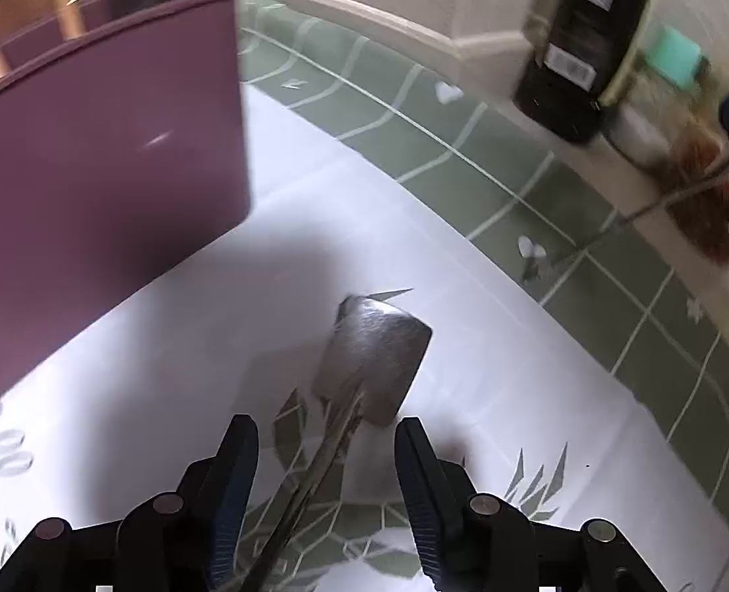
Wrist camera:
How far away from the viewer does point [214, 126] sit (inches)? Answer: 5.2 inches, roughly.
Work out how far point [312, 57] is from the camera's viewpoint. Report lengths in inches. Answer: Maybe 10.3 inches.
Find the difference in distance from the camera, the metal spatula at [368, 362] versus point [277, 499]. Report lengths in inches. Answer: Close to 1.3 inches.
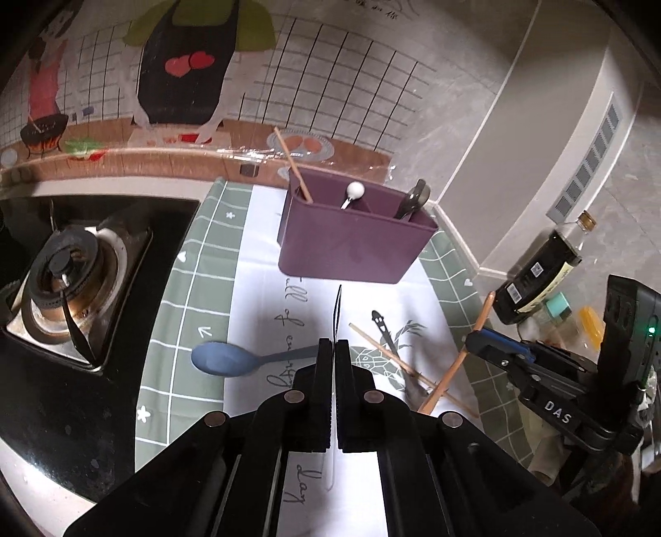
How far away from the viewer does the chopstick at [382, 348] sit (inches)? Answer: 11.1 inches, roughly.
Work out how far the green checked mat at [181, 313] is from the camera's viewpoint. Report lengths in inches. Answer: Maybe 8.9 inches.
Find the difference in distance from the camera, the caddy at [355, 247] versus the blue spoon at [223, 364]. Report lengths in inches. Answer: Close to 3.3 inches.
